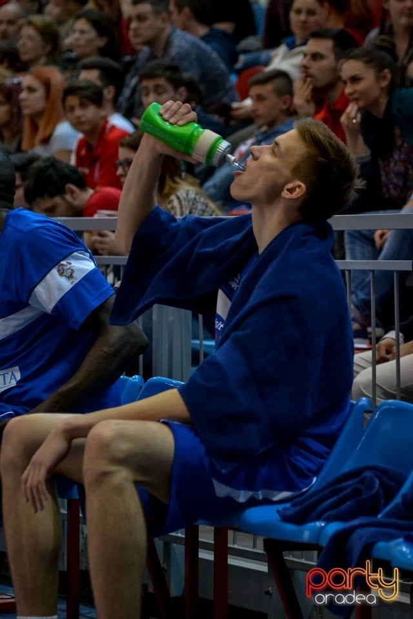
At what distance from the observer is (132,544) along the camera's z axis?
3.85 m

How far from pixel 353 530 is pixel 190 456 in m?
0.46

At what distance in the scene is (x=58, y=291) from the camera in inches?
194

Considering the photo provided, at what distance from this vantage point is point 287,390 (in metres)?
4.11

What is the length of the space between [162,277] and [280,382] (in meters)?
0.83

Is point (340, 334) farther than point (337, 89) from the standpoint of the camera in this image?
No

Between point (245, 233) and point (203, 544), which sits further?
point (203, 544)

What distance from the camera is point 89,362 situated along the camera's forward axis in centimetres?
493

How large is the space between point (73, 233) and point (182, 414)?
3.88 ft

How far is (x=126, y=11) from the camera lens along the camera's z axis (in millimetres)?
14421

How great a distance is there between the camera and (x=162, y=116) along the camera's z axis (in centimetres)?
490

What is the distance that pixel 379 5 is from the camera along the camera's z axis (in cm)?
1066

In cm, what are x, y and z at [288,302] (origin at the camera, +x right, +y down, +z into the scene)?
(18, -1, 417)

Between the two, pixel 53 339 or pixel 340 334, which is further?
pixel 53 339

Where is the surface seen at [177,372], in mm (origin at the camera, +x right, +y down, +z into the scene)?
(-92, 202, 6059)

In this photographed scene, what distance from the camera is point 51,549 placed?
431 centimetres

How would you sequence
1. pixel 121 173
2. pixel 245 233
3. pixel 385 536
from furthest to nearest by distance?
pixel 121 173 > pixel 245 233 > pixel 385 536

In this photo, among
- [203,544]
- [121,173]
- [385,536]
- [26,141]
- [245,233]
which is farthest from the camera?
[26,141]

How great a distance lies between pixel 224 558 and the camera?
445cm

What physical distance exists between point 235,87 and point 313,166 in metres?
8.88

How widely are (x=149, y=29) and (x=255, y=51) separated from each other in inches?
61.4

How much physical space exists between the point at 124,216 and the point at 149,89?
5.48 metres

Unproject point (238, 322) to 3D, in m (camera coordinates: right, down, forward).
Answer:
(0.07, 0.03, 4.28)
